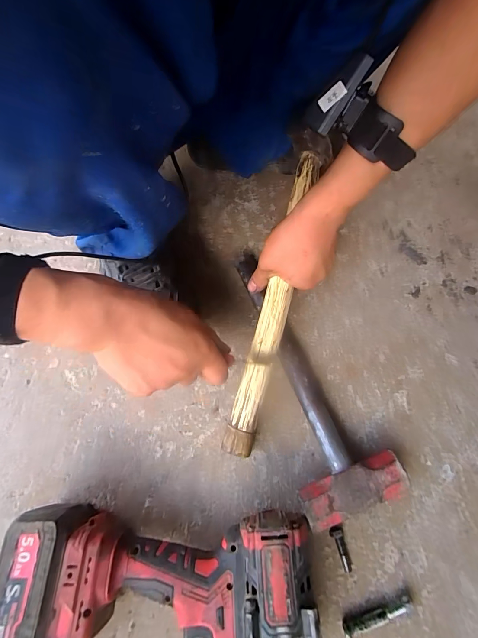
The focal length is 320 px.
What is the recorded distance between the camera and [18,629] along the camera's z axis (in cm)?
28.2

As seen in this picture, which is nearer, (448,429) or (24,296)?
(24,296)

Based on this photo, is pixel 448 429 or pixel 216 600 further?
pixel 448 429

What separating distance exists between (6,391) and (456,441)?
54.0 centimetres

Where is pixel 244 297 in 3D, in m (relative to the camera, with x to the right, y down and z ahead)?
(0.009, -0.034, 0.448)

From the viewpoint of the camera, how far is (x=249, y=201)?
511mm

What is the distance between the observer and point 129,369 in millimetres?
283

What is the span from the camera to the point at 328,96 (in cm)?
25.7

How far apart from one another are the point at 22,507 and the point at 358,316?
0.446 metres

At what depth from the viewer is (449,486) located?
0.355 metres

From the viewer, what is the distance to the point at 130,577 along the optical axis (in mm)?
311

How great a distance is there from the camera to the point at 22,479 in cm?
39.0

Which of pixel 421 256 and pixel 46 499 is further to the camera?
pixel 421 256

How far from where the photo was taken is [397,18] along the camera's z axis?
22.3cm

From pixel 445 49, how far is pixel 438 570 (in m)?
0.447

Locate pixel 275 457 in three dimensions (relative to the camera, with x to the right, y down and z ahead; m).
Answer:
(0.042, 0.150, 0.379)

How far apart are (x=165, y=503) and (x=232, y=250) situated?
0.326 m

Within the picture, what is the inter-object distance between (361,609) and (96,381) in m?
0.365

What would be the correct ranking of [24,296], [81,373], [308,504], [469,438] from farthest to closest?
[81,373] → [469,438] → [308,504] → [24,296]

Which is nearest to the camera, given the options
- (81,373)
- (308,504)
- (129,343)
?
(129,343)

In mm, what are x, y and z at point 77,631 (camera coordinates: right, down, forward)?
(-125, 241, 286)

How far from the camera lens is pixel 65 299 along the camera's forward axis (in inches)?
9.77

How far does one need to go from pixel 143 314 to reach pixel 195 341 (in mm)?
51
